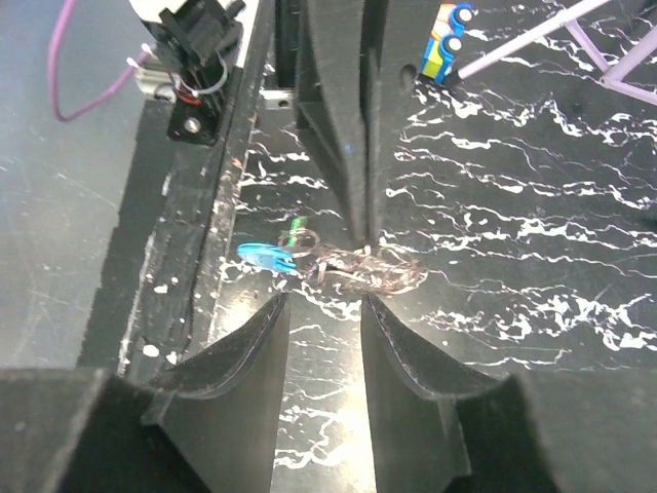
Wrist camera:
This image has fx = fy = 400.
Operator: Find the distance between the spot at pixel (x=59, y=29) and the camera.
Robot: 23.0 inches.
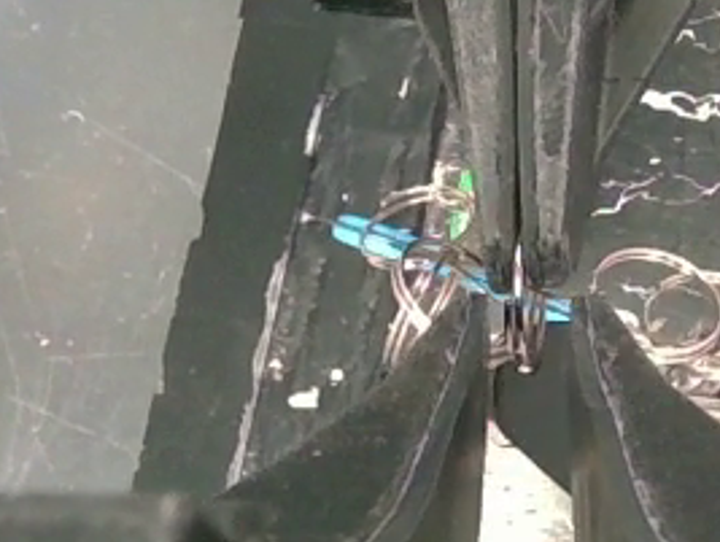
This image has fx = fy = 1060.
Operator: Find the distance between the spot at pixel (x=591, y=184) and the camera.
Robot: 6.0 inches.
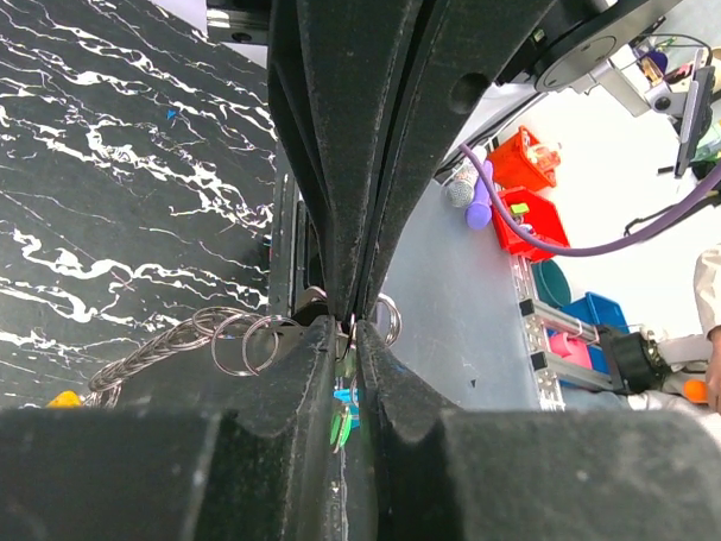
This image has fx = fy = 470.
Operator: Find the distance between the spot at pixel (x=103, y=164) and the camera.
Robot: 18.1 inches.
